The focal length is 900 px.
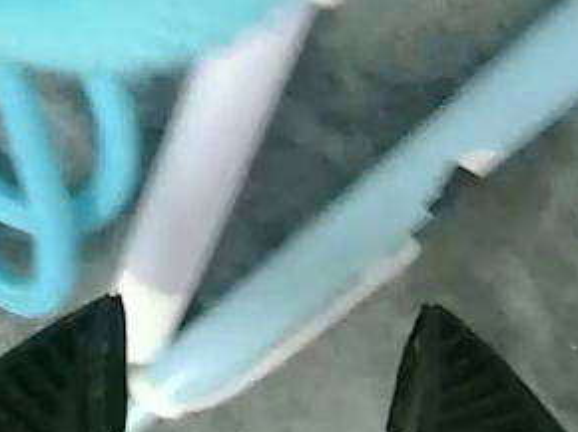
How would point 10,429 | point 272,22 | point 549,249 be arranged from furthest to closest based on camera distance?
point 549,249, point 272,22, point 10,429

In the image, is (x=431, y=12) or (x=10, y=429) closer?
(x=10, y=429)

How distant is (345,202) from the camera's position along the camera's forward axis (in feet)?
0.453

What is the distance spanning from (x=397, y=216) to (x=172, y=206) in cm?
3.4

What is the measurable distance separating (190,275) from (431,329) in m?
0.039

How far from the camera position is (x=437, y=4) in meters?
0.134

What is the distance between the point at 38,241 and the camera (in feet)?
0.460

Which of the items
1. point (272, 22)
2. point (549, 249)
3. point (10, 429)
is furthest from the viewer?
point (549, 249)

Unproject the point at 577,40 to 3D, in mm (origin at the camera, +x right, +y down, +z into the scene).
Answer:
(40, -24, 128)

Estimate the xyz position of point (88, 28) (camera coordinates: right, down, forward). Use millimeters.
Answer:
(-27, -26, 121)

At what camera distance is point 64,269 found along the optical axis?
14.1cm

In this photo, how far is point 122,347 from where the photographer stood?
121 millimetres

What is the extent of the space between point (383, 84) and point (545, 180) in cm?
3.0

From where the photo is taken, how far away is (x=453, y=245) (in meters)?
0.149

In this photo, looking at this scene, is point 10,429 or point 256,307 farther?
point 256,307

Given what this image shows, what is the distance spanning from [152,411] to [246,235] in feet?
0.108

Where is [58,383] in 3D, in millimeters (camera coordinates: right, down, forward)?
(-28, 21, 109)

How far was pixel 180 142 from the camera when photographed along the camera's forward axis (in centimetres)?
13.3

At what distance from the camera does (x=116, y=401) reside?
11.9cm

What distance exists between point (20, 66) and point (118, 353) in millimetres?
46

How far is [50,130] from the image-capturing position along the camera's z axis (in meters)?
0.137
